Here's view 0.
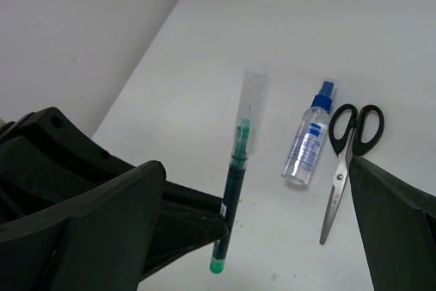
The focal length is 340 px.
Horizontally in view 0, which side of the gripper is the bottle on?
right
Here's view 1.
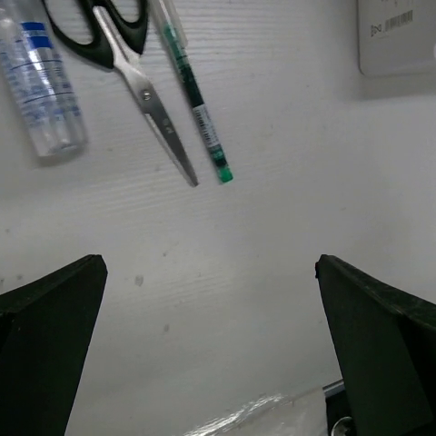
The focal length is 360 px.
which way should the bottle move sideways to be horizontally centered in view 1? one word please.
right
